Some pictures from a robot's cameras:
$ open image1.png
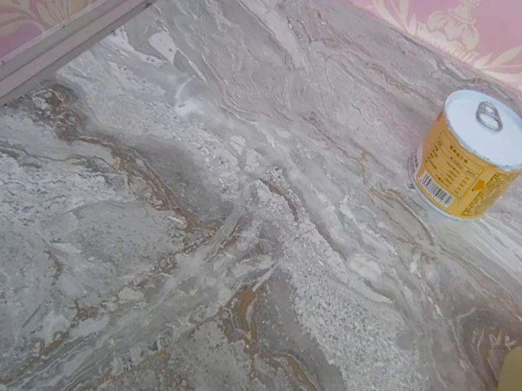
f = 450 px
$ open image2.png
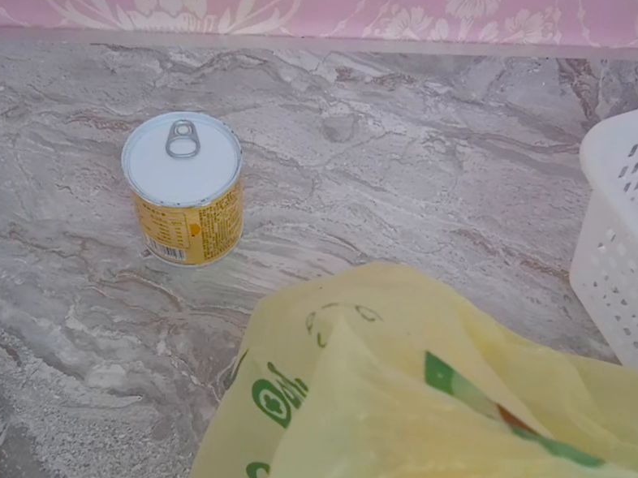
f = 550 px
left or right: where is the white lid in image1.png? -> right
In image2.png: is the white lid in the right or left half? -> left
